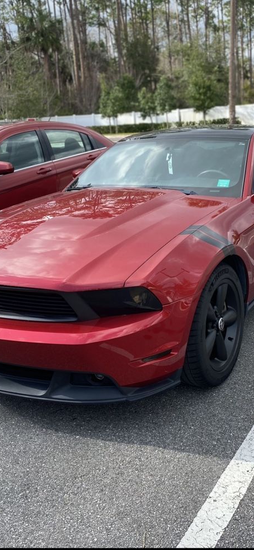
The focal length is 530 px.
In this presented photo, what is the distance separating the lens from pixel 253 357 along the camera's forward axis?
3.30 metres

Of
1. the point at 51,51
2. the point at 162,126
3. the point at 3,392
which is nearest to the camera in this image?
the point at 3,392

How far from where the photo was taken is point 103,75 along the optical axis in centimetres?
4616

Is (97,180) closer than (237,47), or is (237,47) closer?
(97,180)

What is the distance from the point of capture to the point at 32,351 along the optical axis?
2.43 meters

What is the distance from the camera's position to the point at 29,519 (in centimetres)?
213

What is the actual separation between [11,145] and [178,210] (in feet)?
10.5

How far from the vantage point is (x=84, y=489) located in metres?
2.27

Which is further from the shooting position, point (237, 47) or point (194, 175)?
point (237, 47)

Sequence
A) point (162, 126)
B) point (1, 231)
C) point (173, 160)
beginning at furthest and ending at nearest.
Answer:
point (162, 126)
point (173, 160)
point (1, 231)

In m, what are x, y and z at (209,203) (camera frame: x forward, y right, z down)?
(3.20, 0.51, -0.44)

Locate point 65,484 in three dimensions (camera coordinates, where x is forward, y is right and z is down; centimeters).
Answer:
(231, -25, 86)

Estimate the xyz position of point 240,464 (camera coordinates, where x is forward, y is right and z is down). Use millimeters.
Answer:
(2347, 487, 809)

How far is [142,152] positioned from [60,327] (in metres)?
2.12

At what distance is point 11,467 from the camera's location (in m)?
2.45

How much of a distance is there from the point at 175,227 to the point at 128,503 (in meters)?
1.34

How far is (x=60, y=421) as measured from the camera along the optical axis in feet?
9.07

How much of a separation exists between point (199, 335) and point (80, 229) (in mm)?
865

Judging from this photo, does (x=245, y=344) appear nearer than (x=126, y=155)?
Yes

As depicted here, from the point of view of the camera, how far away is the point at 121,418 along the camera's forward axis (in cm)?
276

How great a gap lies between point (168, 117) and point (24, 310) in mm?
41473

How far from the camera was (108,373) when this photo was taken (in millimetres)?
2384

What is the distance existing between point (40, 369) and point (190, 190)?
5.33 ft
